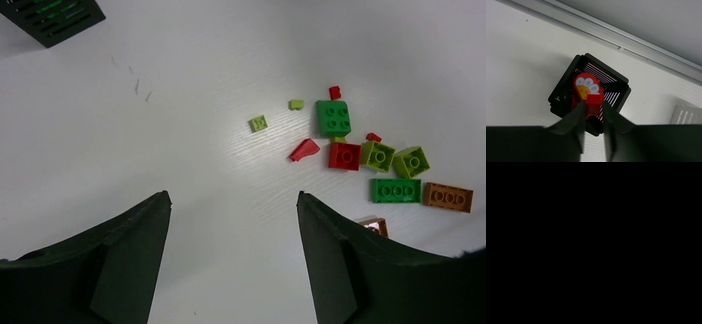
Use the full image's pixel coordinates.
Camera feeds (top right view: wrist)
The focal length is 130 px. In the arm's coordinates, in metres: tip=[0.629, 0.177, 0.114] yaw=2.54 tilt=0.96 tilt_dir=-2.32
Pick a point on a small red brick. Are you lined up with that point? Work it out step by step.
Small red brick: at (594, 99)
Where the gripper would land if lowered straight down: (593, 101)
Error right in the image ≈ -0.002 m
Error up in the image ≈ 0.003 m
Image right, in the arm's axes = (cos(yaw), sin(yaw)) = (cos(2.54), sin(2.54)) = (-0.824, 0.566)
Image up, in the arm's axes = (-sin(yaw), cos(yaw)) = (-0.566, -0.824)
Move = error right × image right + error up × image up = -0.002 × (-0.824, 0.566) + 0.003 × (-0.566, -0.824) = (0.000, -0.004) m
Target = tip + move = (0.629, 0.177) + (0.000, -0.004) = (0.629, 0.173) m
Distance to move = √(0.000² + (-0.004)²) = 0.004 m
Lined up (within 0.02 m)? 0.004 < 0.02, so yes
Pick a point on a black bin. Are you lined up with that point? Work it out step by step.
Black bin: at (561, 84)
Where the gripper would land if lowered straight down: (593, 101)
Error right in the image ≈ -0.037 m
Error up in the image ≈ 0.021 m
Image right, in the arm's axes = (cos(yaw), sin(yaw)) = (cos(2.54), sin(2.54)) = (-0.824, 0.566)
Image up, in the arm's axes = (-sin(yaw), cos(yaw)) = (-0.566, -0.824)
Move = error right × image right + error up × image up = -0.037 × (-0.824, 0.566) + 0.021 × (-0.566, -0.824) = (0.019, -0.038) m
Target = tip + move = (0.629, 0.177) + (0.019, -0.038) = (0.648, 0.139) m
Distance to move = √(0.019² + (-0.038)²) = 0.042 m
Lined up (within 0.02 m)? 0.042 ≥ 0.02, so no
